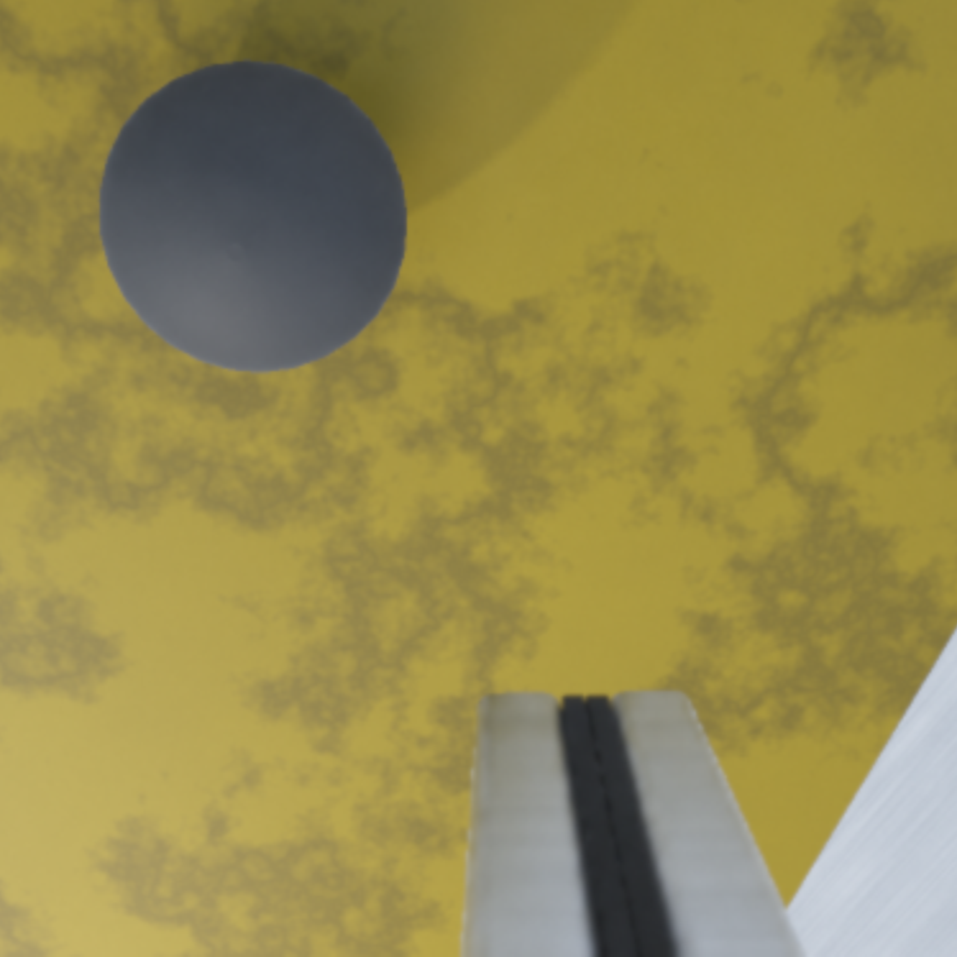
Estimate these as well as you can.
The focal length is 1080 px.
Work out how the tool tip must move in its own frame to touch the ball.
1.4 inches left, 1.4 inches up and 2.5 inches forward
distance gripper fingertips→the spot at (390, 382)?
4.2 inches
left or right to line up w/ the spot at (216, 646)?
left
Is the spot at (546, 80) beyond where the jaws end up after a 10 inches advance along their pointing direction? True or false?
false
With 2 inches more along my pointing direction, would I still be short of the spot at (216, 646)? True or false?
true
